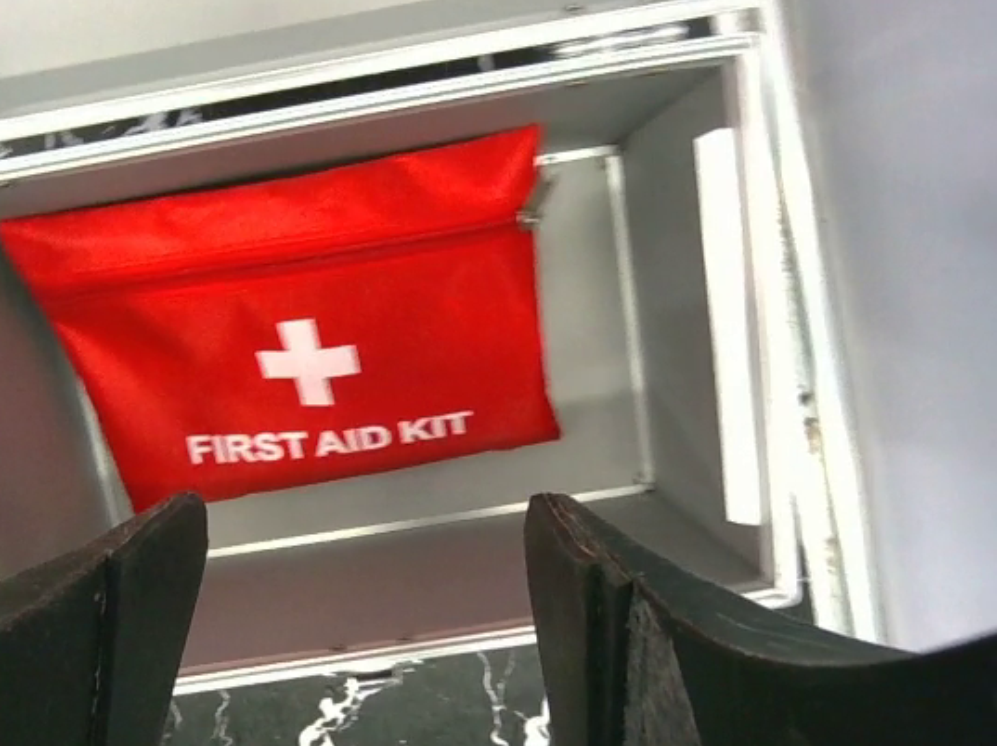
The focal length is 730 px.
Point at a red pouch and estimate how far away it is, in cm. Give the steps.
Location: (325, 323)
Opposite edges: (76, 366), (535, 285)
Size in the image = sqrt((535 - 76)**2 + (366 - 285)**2) = 466 px
True size ~ 17.7 cm
Distance = focal length * true size / size in the image = 730 * 17.7 / 466 = 27.7 cm
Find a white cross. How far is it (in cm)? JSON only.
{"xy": [310, 364], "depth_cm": 26.9}
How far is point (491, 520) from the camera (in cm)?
32.5
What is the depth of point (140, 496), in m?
0.31
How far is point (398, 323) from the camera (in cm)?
26.0
